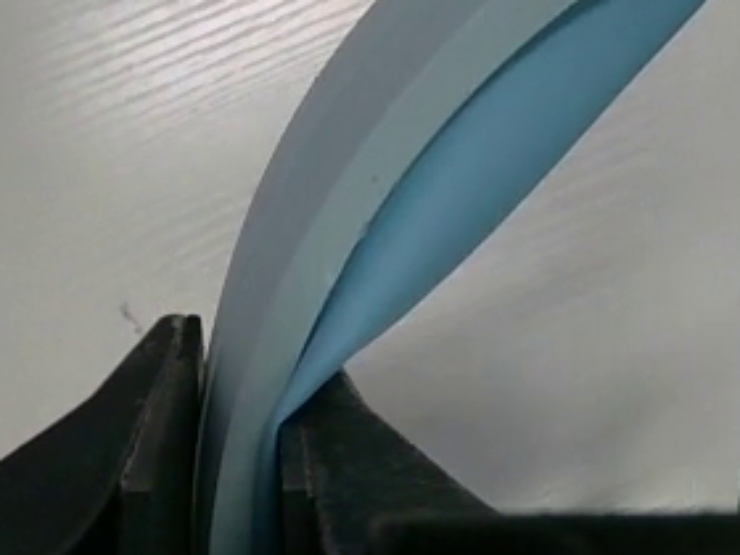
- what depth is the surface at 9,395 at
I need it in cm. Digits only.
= 29.8
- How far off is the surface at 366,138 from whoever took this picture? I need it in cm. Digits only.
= 10.4
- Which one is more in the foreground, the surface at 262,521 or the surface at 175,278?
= surface at 262,521
